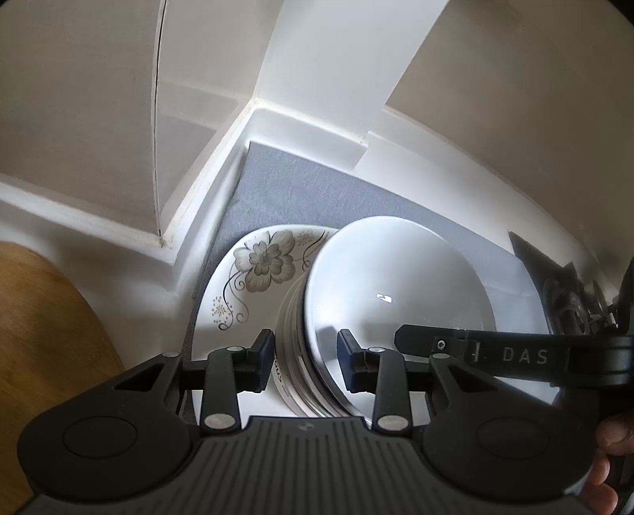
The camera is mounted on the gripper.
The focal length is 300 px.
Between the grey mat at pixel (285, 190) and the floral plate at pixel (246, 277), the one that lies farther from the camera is the grey mat.
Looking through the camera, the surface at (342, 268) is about 17.7 centimeters away.
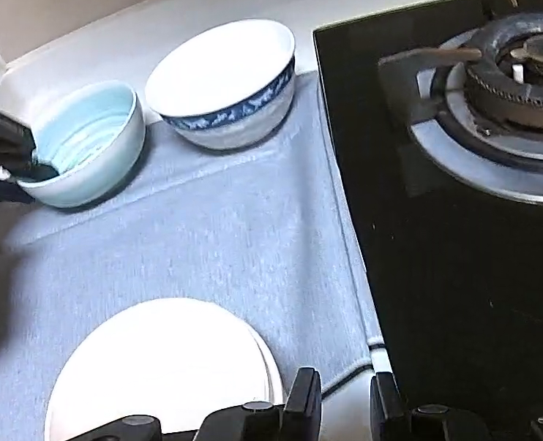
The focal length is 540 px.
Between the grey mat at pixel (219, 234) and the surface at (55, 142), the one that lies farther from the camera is the surface at (55, 142).
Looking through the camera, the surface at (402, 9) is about 48.2 centimeters away.
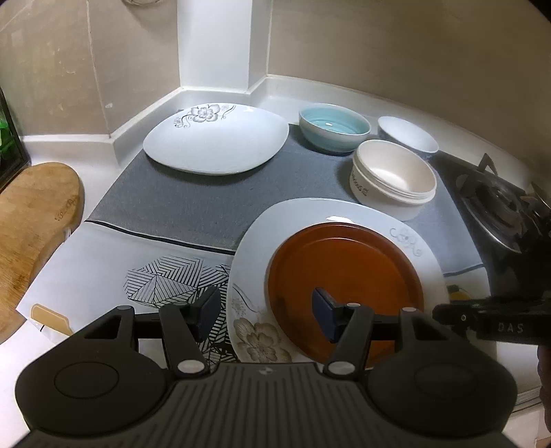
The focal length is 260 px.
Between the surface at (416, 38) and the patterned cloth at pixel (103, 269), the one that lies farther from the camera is the surface at (416, 38).
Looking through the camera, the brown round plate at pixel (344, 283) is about 23.8 centimeters away.
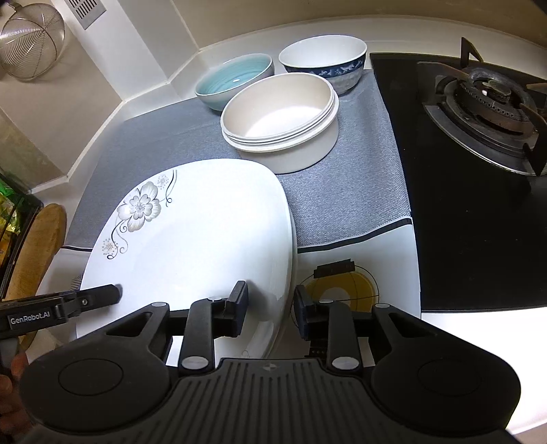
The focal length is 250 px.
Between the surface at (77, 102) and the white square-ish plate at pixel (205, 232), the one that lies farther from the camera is the surface at (77, 102).
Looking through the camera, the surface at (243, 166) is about 18.9 centimeters away.
